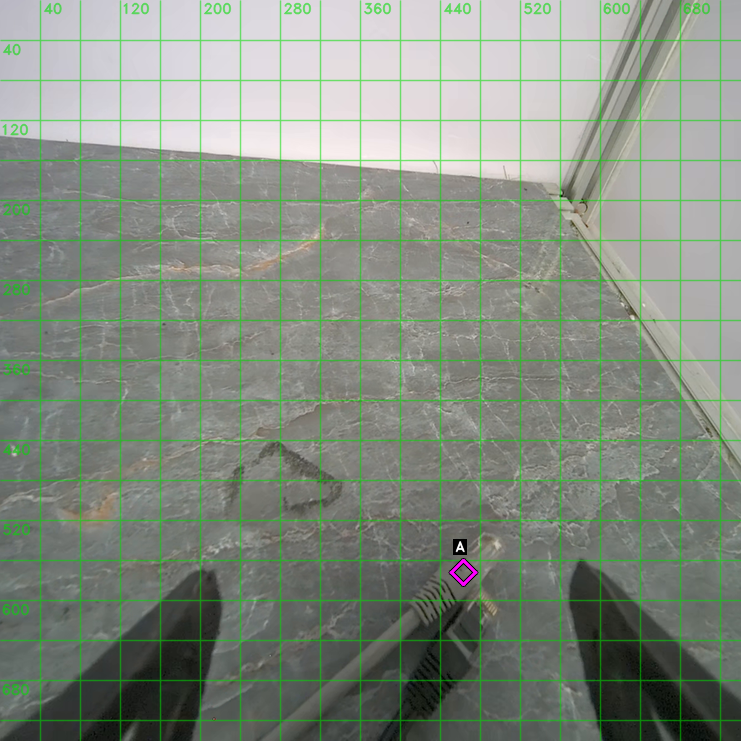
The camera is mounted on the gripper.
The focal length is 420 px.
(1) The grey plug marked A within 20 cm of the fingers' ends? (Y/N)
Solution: Y
